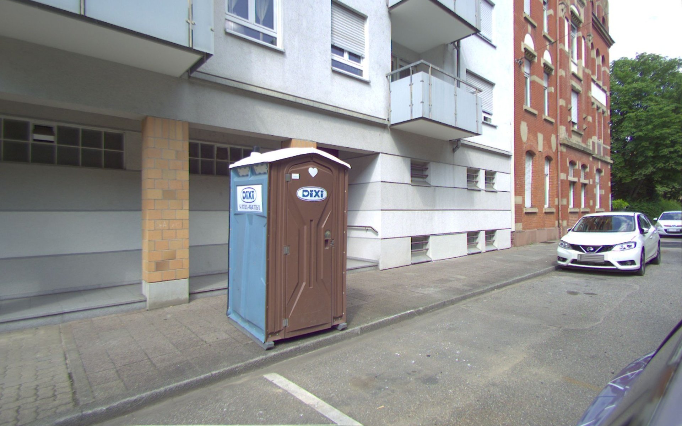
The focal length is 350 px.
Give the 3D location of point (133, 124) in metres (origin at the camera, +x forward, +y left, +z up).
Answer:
(6.28, 3.62, 1.44)

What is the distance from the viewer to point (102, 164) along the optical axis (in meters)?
6.04

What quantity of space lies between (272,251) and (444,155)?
7.97 meters

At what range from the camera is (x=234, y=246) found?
471cm

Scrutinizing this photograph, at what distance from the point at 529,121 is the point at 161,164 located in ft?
46.9

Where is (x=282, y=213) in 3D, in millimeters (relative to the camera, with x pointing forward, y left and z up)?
(3947, 607, -46)

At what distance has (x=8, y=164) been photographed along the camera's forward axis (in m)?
5.22

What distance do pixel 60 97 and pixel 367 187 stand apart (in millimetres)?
6313

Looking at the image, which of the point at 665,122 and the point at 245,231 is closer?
the point at 245,231

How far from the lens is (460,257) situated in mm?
10619

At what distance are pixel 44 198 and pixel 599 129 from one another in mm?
26974

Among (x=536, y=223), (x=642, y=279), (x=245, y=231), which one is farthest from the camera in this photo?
(x=536, y=223)

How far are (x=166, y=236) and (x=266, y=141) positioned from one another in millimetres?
3409

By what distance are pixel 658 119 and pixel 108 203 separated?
42975 mm

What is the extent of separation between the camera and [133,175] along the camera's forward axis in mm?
6293

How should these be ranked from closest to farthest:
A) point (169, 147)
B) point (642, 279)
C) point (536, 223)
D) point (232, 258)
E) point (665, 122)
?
point (232, 258)
point (169, 147)
point (642, 279)
point (536, 223)
point (665, 122)

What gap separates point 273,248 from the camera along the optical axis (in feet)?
12.8

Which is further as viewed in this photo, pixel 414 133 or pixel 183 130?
pixel 414 133

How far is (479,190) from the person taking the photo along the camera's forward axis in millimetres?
11966

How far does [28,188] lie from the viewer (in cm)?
537

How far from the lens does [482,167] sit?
12.0m

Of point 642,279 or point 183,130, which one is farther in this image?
point 642,279

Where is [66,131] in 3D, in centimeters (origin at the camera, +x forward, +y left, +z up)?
(573, 439, 122)
